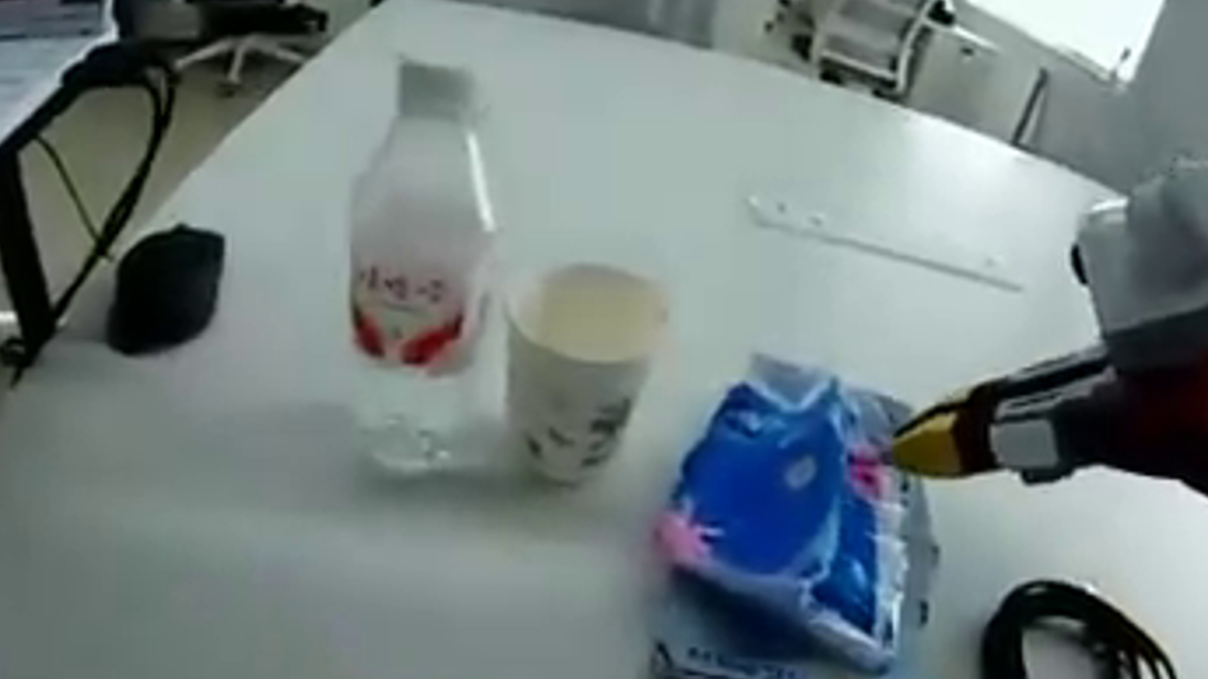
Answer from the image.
From this photo, how wide is the paper cup @ (582, 362)?
(A) 1.4 centimetres
(B) 5.5 centimetres
(C) 3.5 centimetres
(D) 2.2 centimetres
=> B
which is nearer, the thin white strip @ (880, 243) or the blue plastic packet @ (800, 519)
(A) the blue plastic packet
(B) the thin white strip
=> A
The paper cup @ (582, 362) length?
(A) 16.7 centimetres
(B) 9.3 centimetres
=> B
